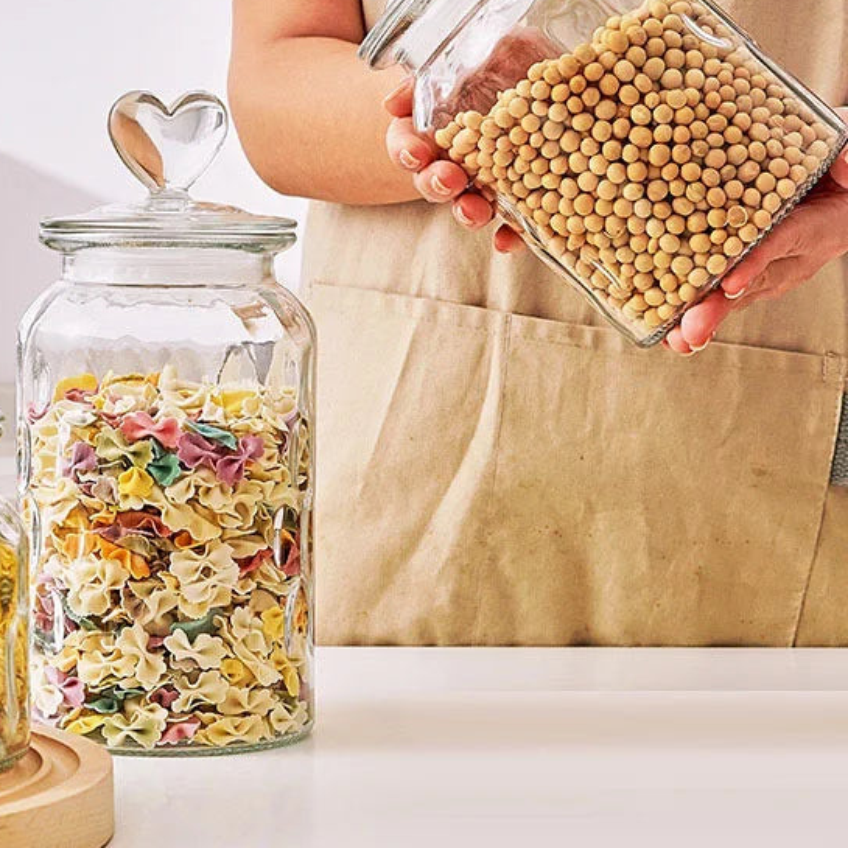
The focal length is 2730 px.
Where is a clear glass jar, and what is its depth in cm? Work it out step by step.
Pixel: (168, 462)
Opposite edges: (159, 103), (173, 752)
Size in pixels = sqrt((173 - 159)^2 + (752 - 103)^2) = 649 px
True size: about 23.1 cm
Depth = focal length * true size / size in pixels = 2730 * 23.1 / 649 = 97.2 cm
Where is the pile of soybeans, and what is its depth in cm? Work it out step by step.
Pixel: (646, 156)
Opposite edges: (472, 178), (836, 131)
Size in pixels = sqrt((836 - 472)^2 + (178 - 131)^2) = 367 px
True size: about 13.4 cm
Depth = focal length * true size / size in pixels = 2730 * 13.4 / 367 = 99.7 cm
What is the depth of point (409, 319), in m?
1.359
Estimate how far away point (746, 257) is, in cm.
101.6
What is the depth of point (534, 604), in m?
1.331
